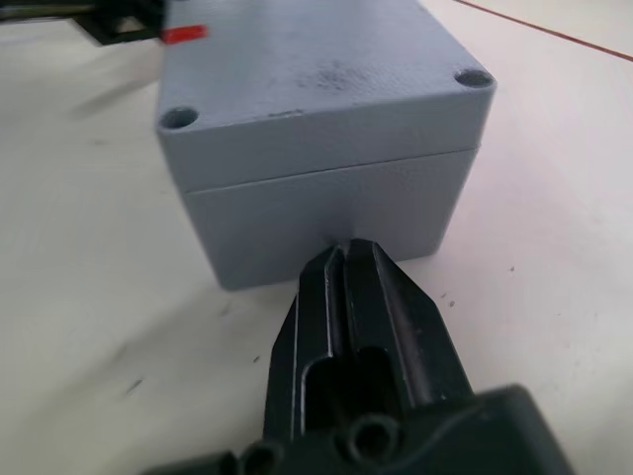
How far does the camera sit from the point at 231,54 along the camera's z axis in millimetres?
86

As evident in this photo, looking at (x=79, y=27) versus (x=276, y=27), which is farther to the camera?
(x=79, y=27)

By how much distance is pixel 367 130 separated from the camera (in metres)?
0.08

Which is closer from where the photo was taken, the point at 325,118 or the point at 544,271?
the point at 325,118

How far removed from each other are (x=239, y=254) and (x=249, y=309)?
0.01 m

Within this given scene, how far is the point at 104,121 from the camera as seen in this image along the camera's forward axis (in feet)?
0.54

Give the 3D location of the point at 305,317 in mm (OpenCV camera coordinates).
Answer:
(-2, 16, 73)

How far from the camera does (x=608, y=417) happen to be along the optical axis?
0.09 meters

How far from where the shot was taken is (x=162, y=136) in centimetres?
6.9

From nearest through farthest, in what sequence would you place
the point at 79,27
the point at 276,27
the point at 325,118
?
the point at 325,118, the point at 276,27, the point at 79,27

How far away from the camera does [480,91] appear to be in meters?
0.07

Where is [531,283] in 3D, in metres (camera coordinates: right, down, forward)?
(0.062, 0.014, 0.110)

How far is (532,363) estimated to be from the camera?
0.313ft

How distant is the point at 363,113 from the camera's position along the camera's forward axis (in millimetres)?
73

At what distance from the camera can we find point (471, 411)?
5.2cm

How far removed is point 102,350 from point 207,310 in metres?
0.03

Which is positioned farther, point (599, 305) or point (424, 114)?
point (599, 305)

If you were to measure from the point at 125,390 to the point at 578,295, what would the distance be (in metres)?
0.13

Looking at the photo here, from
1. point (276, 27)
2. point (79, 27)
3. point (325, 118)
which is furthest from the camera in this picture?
point (79, 27)

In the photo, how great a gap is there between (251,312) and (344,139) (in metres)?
0.05

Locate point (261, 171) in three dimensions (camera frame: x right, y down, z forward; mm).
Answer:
(-11, -13, 80)

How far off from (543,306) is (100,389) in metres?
0.12

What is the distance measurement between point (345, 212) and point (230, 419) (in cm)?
5.6
